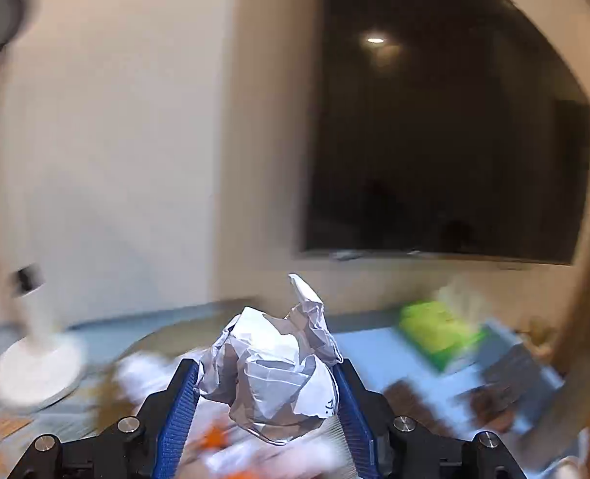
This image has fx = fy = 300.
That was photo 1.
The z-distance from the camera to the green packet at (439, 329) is 0.428m.
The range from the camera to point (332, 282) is 0.509m.
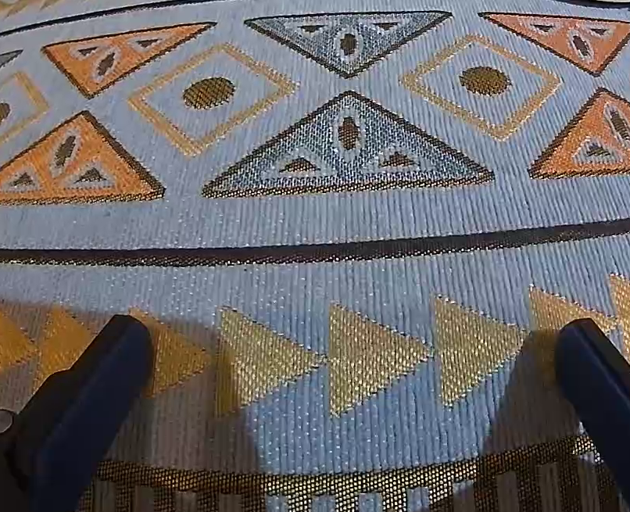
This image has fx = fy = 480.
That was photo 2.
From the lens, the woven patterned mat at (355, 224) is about 0.133m away.
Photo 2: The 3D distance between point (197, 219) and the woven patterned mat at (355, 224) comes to 0.045m.
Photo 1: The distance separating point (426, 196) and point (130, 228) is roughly 0.405m.
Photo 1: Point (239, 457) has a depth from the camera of 0.201m.
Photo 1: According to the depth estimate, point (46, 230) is 0.324m from the camera.
